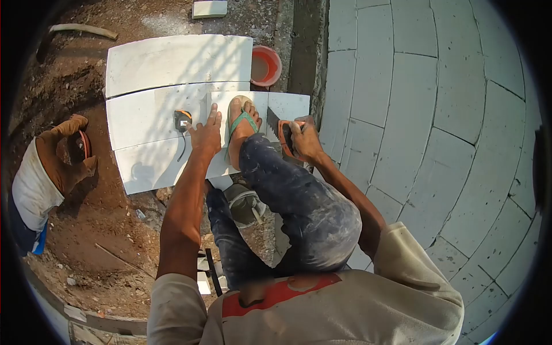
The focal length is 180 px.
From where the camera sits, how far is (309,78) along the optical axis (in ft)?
3.023

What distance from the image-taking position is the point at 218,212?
0.873 m

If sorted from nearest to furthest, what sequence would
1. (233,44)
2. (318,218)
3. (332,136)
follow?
(318,218) → (233,44) → (332,136)

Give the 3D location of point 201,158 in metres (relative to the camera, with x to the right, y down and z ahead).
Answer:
(-0.171, -0.029, 0.375)

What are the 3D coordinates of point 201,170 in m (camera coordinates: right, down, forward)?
(-0.162, -0.002, 0.360)

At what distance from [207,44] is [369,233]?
77.7 cm

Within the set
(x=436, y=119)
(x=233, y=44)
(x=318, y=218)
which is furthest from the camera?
(x=233, y=44)

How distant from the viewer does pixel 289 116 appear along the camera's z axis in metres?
0.686

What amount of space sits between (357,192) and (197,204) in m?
0.340

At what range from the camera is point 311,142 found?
1.441 feet

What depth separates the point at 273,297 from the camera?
218mm

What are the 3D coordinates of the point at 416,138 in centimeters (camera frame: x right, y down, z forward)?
(51.2, -12.2, 49.4)

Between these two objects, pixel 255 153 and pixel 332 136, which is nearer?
pixel 255 153

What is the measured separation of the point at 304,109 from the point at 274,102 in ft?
0.480

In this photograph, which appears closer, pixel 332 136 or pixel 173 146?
pixel 173 146

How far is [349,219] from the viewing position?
0.220 metres

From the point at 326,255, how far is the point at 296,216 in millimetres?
74

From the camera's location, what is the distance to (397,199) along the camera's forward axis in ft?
1.976

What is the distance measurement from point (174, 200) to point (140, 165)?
0.432m

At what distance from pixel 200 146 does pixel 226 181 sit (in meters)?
0.731

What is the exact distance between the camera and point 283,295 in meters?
0.217

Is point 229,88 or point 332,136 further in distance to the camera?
point 332,136

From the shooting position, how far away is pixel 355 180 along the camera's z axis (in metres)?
0.805
